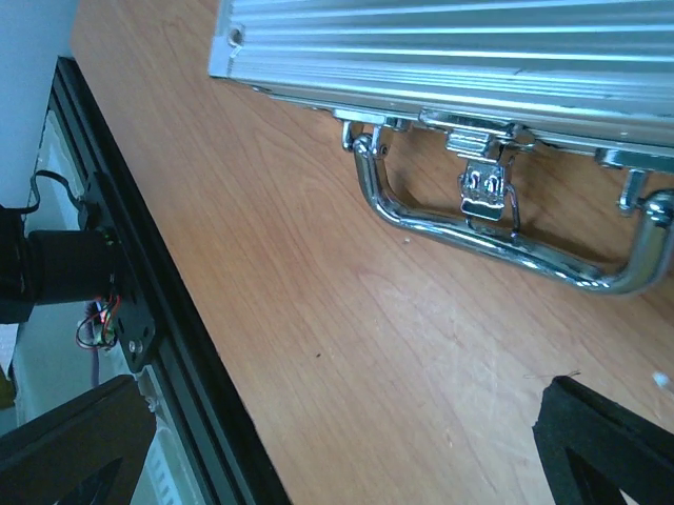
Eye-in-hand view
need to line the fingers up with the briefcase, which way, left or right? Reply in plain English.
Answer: right
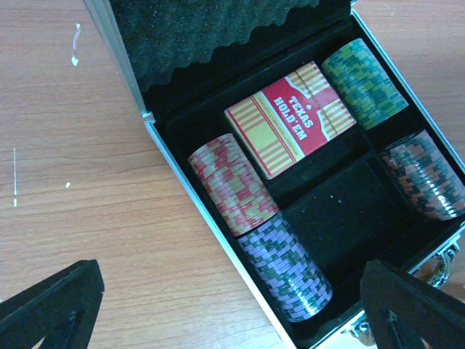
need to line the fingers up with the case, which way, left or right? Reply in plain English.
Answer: right
